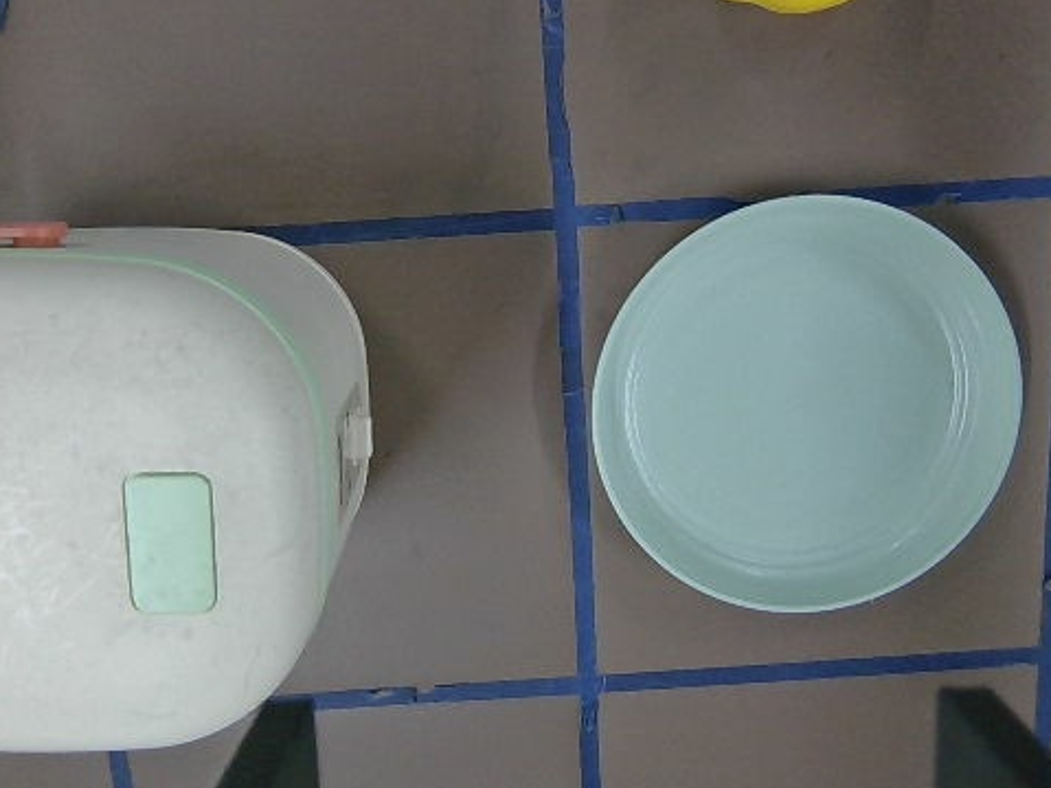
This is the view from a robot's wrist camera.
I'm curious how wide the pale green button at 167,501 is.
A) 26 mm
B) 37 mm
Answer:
A
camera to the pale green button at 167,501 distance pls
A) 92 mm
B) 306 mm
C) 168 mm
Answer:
B
